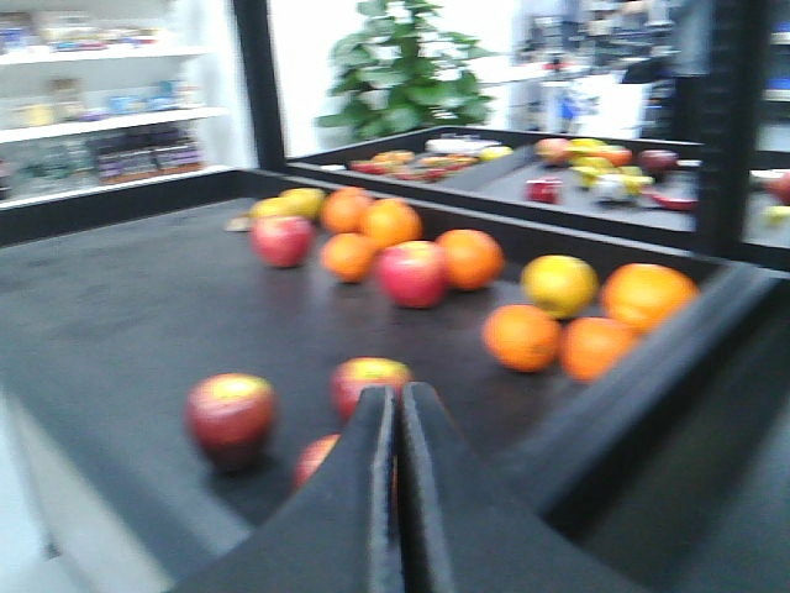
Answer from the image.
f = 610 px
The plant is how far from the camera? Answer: ~2.82m.
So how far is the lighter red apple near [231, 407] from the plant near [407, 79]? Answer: ~2.54m.
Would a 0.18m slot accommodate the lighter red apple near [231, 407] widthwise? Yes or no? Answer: Yes.
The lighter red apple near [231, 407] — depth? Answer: ~0.51m.
